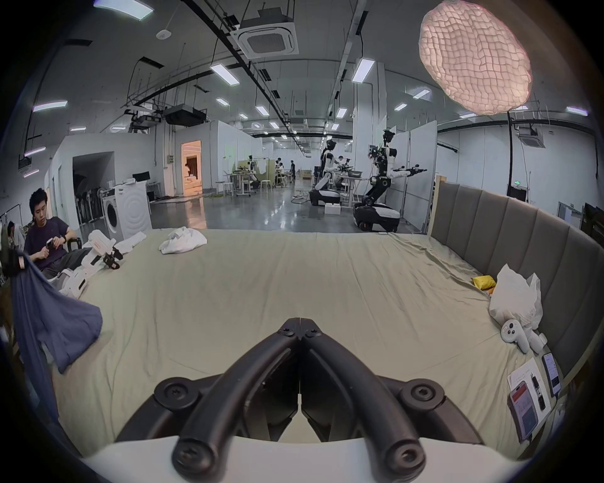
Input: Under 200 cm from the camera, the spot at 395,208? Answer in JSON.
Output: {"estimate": false}
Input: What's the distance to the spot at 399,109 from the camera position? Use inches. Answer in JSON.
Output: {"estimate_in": 194.0}
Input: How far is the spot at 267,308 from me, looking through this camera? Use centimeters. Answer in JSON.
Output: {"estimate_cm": 41.2}
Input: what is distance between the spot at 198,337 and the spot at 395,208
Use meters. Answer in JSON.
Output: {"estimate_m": 3.915}
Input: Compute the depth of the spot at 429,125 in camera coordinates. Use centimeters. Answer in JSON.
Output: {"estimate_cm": 182.1}
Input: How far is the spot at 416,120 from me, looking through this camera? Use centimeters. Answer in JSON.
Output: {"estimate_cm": 516.6}
